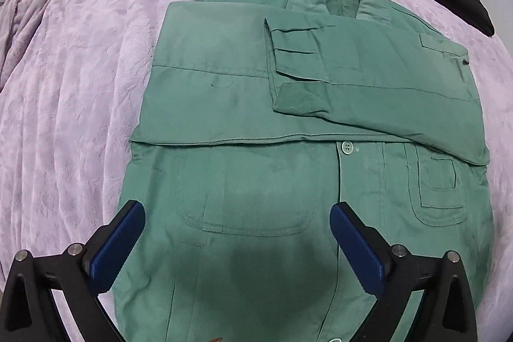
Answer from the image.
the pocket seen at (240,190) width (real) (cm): 9
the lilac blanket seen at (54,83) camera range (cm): 31
